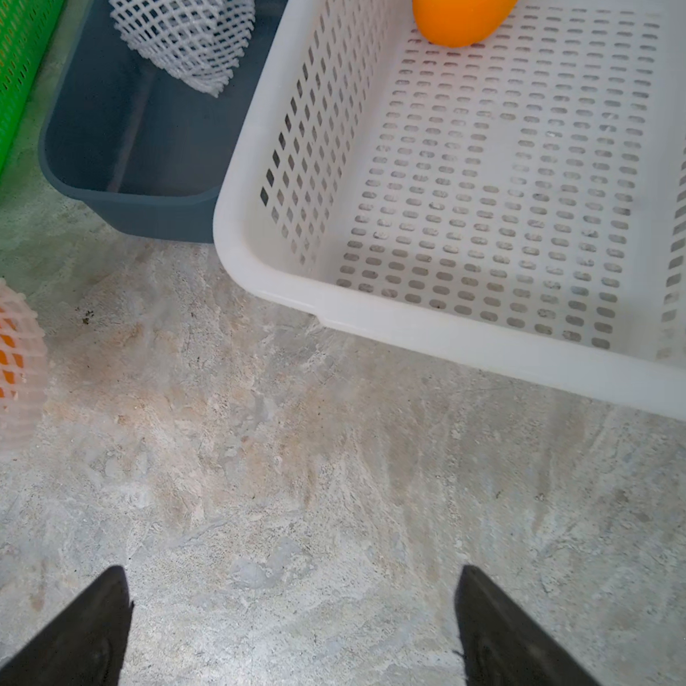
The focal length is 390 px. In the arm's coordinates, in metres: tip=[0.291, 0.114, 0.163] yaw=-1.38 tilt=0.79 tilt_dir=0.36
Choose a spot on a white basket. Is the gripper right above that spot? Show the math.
White basket: at (557, 206)
Spot straight below the gripper: (330, 530)
Gap right in the image ≈ 0.156 m
Gap up in the image ≈ 0.190 m
Image right, in the arm's axes = (cos(yaw), sin(yaw)) = (cos(-1.38), sin(-1.38)) = (0.190, -0.982)
Image up, in the arm's axes = (-sin(yaw), cos(yaw)) = (0.982, 0.190)
Move = gap right × image right + gap up × image up = 0.156 × (0.190, -0.982) + 0.190 × (0.982, 0.190) = (0.216, -0.117) m
Target = tip + move = (0.291, 0.114) + (0.216, -0.117) = (0.507, -0.003) m
Distance to move = √(0.216² + (-0.117)²) = 0.246 m
Lined up (within 0.02 m)? 0.246 ≥ 0.02, so no
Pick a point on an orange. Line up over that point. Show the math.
Orange: at (454, 22)
Spot straight below the gripper: (330, 530)
Gap right in the image ≈ 0.099 m
Gap up in the image ≈ 0.316 m
Image right, in the arm's axes = (cos(yaw), sin(yaw)) = (cos(-1.38), sin(-1.38)) = (0.190, -0.982)
Image up, in the arm's axes = (-sin(yaw), cos(yaw)) = (0.982, 0.190)
Move = gap right × image right + gap up × image up = 0.099 × (0.190, -0.982) + 0.316 × (0.982, 0.190) = (0.329, -0.037) m
Target = tip + move = (0.291, 0.114) + (0.329, -0.037) = (0.620, 0.077) m
Distance to move = √(0.329² + (-0.037)²) = 0.331 m
Lined up already (within 0.02 m)? 0.331 ≥ 0.02, so no
